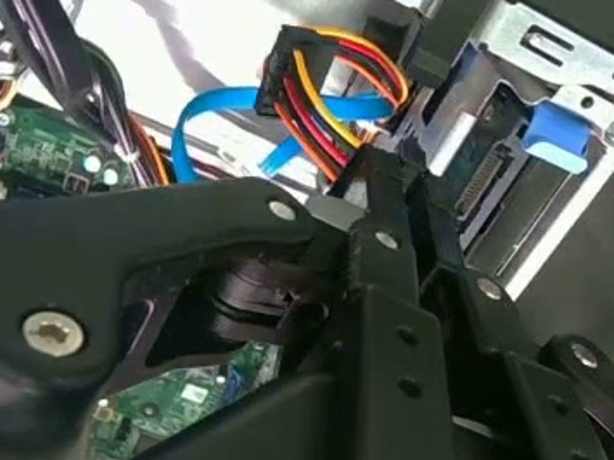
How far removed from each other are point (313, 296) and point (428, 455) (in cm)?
4.9

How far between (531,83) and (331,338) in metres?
0.11

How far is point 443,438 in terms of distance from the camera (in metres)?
0.07

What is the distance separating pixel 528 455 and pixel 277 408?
32mm

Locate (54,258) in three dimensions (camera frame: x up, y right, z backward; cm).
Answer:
(-0.3, -2.9, -8.0)

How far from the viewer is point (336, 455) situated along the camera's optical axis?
7.2 cm

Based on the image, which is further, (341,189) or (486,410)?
(341,189)

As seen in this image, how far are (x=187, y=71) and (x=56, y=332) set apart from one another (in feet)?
0.89

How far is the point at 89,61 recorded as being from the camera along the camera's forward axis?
0.21 meters

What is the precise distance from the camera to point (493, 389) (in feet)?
0.33

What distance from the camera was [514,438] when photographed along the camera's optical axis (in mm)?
88

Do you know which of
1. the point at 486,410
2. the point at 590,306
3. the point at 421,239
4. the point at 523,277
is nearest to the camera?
the point at 486,410

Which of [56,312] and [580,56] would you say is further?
[580,56]

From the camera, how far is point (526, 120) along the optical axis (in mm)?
174

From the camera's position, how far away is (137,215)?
94mm

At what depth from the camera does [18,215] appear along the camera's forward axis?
0.274 ft

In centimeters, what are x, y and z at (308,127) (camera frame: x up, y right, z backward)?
(2.5, 0.1, -17.1)

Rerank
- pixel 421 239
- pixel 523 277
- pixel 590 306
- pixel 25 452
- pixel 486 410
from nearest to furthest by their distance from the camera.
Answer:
pixel 25 452
pixel 486 410
pixel 421 239
pixel 523 277
pixel 590 306

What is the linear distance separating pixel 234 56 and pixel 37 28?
14.0 cm

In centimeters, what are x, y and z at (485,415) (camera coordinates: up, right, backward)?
(-2.8, 2.7, -10.2)

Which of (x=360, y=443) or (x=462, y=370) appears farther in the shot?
(x=462, y=370)

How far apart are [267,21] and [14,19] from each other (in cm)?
13.8

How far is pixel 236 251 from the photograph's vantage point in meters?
0.10
